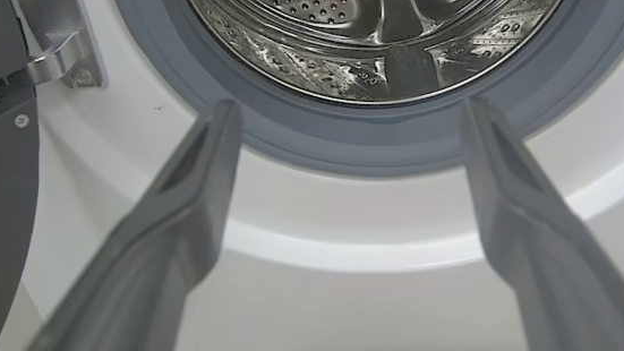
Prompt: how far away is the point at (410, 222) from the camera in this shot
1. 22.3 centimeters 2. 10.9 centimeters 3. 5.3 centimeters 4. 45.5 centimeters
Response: 4. 45.5 centimeters

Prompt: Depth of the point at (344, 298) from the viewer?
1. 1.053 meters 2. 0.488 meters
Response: 2. 0.488 meters

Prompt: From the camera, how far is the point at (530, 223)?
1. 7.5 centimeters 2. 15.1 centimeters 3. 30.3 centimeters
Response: 1. 7.5 centimeters

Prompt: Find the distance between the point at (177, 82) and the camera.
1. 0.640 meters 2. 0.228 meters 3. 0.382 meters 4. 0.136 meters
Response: 3. 0.382 meters

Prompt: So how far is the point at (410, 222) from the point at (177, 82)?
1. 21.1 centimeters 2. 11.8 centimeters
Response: 1. 21.1 centimeters

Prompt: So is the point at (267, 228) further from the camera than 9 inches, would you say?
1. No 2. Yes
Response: 2. Yes

